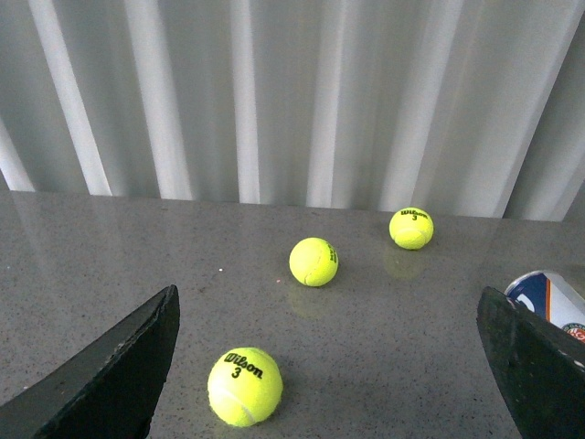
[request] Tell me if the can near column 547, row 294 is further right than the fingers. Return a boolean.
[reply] true
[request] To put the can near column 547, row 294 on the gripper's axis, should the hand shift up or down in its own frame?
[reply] down
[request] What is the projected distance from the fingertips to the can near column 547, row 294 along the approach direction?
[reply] 18.9 cm
